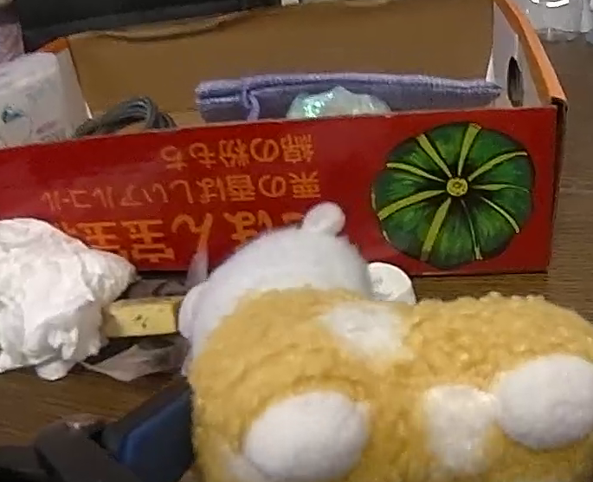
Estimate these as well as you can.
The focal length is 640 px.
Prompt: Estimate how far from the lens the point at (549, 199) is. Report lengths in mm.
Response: 221 mm

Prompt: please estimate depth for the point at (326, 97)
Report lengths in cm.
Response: 27.4 cm

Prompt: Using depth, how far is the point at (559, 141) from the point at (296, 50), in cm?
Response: 26.3 cm

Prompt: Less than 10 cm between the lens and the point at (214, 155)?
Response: no

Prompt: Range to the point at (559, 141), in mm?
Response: 209 mm

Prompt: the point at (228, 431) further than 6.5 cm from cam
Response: yes

